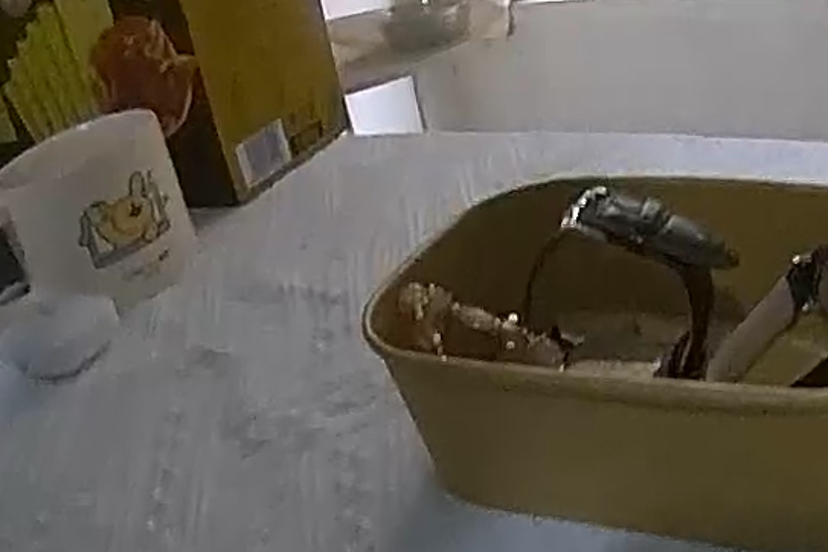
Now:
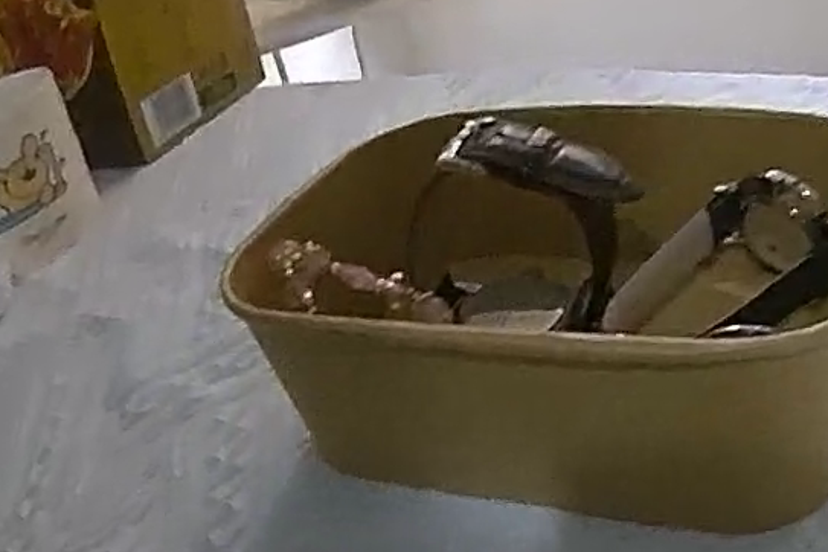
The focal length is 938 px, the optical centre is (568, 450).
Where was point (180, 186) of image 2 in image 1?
[277, 229]
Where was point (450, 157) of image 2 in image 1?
[571, 223]
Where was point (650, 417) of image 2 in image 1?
[752, 455]
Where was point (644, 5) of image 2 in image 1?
[693, 57]
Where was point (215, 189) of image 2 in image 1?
[312, 234]
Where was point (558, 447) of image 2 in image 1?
[668, 480]
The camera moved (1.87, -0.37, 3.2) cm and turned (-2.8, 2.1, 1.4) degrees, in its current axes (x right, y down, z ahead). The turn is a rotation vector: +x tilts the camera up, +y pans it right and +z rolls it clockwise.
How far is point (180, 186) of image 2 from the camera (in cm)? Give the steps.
Match in image 1: (277, 229)
Lens distortion: too large to triangulate
Depth ~ 43.3 cm
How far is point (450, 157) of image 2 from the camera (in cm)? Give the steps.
Match in image 1: (571, 223)
Lens distortion: too large to triangulate
Depth ~ 22.4 cm
